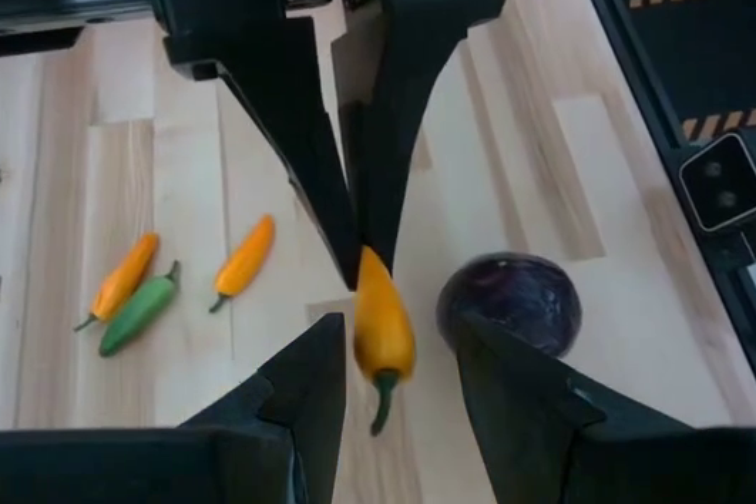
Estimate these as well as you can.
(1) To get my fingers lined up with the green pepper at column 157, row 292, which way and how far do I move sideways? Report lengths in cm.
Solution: left: 12.3 cm
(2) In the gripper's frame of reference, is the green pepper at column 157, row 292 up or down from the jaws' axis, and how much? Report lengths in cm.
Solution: down: 5.1 cm
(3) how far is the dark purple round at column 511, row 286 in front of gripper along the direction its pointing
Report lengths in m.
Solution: 0.095 m
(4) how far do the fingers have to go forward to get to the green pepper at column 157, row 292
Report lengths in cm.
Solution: 13.8 cm
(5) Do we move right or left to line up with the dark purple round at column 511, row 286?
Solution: right
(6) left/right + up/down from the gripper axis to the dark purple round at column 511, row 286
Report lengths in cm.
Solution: right: 5.8 cm, then down: 2.8 cm
